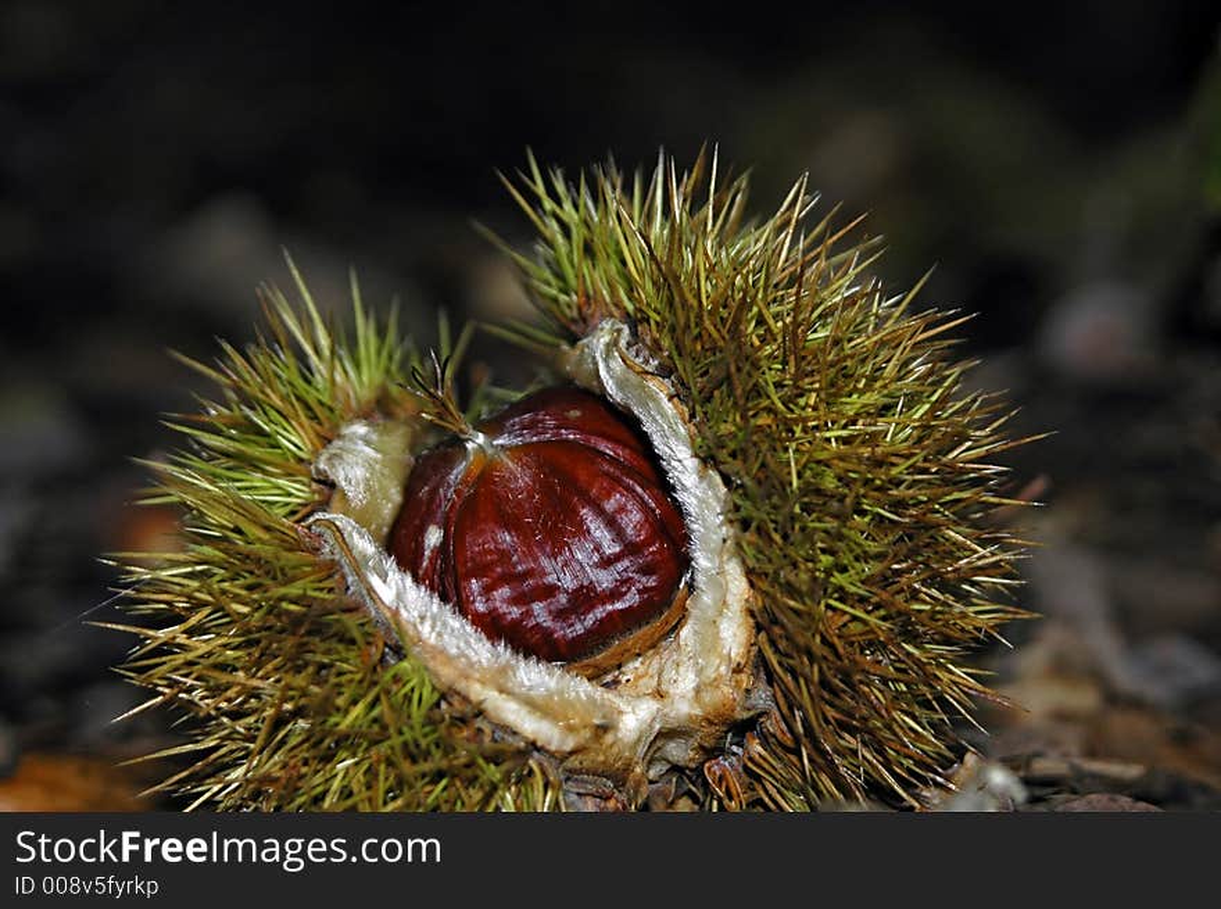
Straight-line distance, the green spiky husk at pixel (762, 415) to the brown chestnut nut at pixel (550, 532)? Use a full sentence.

The green spiky husk at pixel (762, 415) and the brown chestnut nut at pixel (550, 532) sit about 2.2 centimetres from each other.

To pick up the brown chestnut nut at pixel (550, 532), how wide is it across? Use a full sentence.

The estimated width of the brown chestnut nut at pixel (550, 532) is 2.7 centimetres.

Could you tell me whether the green spiky husk at pixel (762, 415) would fit into a gap 17 centimetres wide? (yes/no)

yes

What depth does the camera see the brown chestnut nut at pixel (550, 532) at? Use a full sentence.

The camera is separated from the brown chestnut nut at pixel (550, 532) by 14.8 centimetres.

